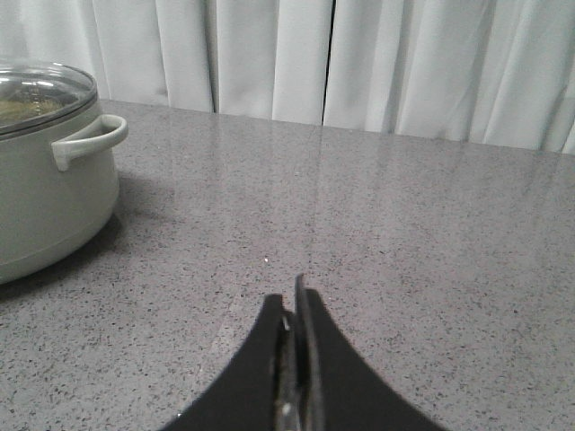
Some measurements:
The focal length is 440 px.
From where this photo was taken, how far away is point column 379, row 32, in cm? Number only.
68.2

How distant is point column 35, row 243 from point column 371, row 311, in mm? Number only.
281

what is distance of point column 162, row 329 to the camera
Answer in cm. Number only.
34.4

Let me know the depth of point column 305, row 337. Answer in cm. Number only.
9.0

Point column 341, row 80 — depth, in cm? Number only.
72.9

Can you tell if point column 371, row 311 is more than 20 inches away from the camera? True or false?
False

